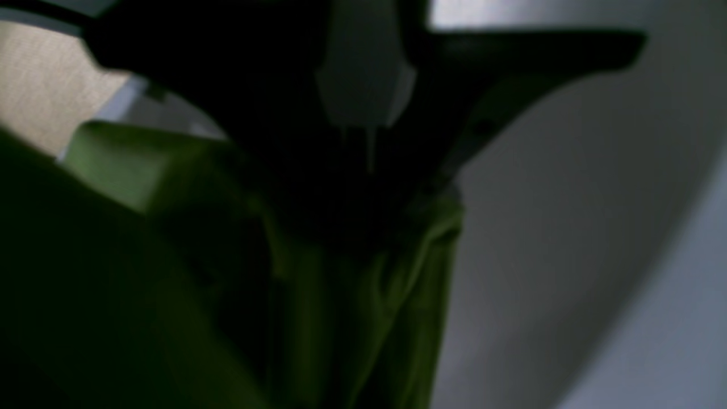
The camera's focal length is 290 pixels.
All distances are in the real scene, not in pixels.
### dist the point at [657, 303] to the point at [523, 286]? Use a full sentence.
The distance from the point at [657, 303] to the point at [523, 286] is 1.6 in.

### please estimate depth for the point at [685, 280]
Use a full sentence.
In this image, the depth of the point at [685, 280] is roughly 3.9 in.

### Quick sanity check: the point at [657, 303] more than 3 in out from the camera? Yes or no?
Yes.

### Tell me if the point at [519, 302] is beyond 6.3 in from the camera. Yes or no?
No.

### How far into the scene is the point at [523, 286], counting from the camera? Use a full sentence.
The point at [523, 286] sits 4.3 in from the camera.

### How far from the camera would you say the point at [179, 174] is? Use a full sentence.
Measured from the camera, the point at [179, 174] is 4.7 in away.

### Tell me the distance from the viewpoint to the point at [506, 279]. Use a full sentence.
The camera's distance to the point at [506, 279] comes out to 4.3 in.

